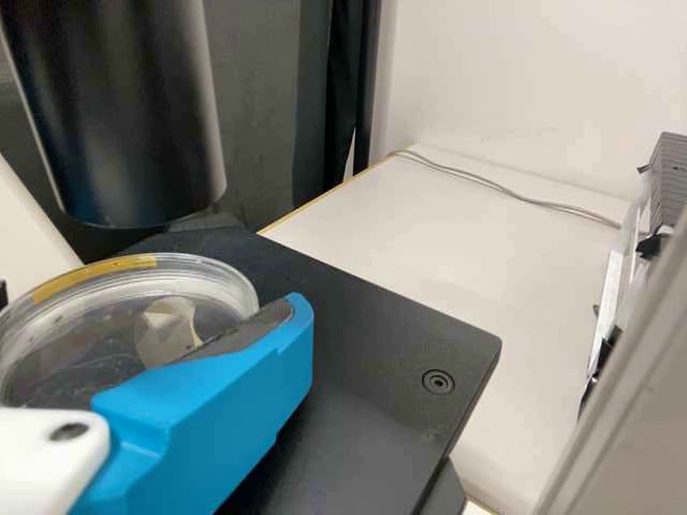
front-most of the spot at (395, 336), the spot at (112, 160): spot at (112, 160)
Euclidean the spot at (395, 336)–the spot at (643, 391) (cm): 14.8
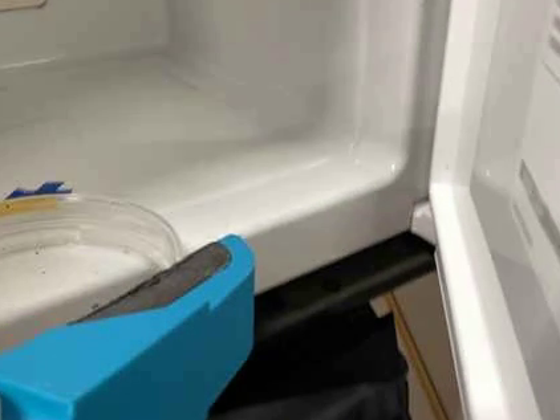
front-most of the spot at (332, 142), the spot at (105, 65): spot at (332, 142)
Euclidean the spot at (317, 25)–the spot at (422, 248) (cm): 11.9
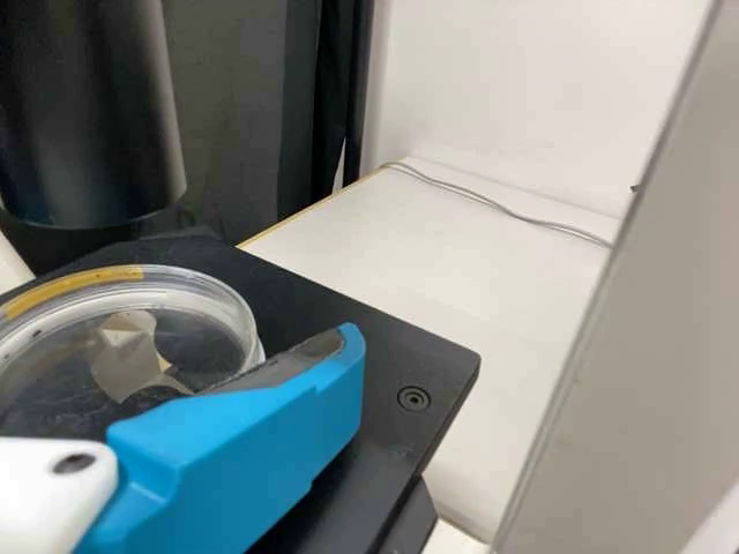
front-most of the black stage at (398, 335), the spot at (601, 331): spot at (601, 331)
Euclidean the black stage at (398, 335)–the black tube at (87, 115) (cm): 14.8
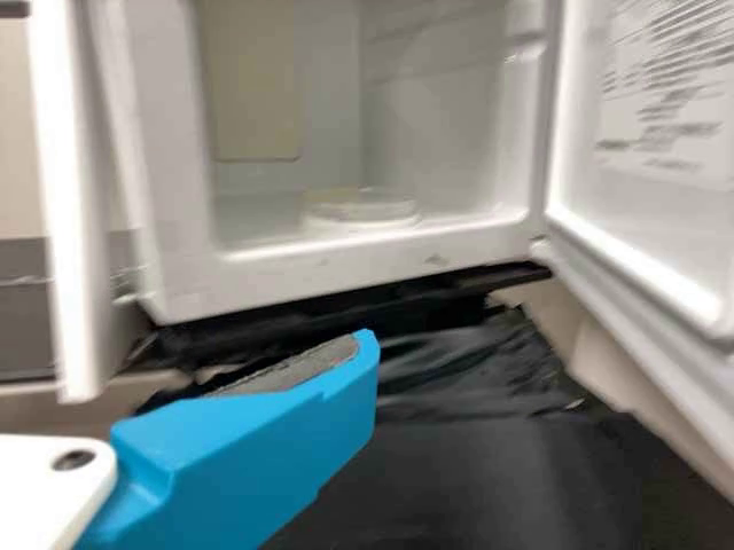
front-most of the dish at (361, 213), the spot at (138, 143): spot at (138, 143)
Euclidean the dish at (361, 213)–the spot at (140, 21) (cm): 20.4
